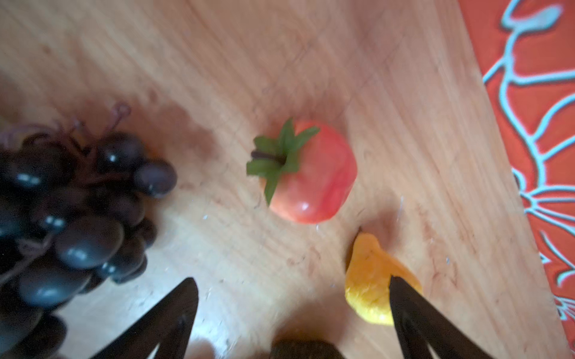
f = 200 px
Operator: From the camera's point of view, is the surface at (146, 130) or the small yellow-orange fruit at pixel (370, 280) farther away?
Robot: The small yellow-orange fruit at pixel (370, 280)
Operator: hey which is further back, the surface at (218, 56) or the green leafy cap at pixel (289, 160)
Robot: The surface at (218, 56)
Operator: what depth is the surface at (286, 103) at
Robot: 145 mm
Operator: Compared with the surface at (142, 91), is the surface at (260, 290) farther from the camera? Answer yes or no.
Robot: Yes
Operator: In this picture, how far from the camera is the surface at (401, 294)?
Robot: 84 mm
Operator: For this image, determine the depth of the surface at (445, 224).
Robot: 220 mm
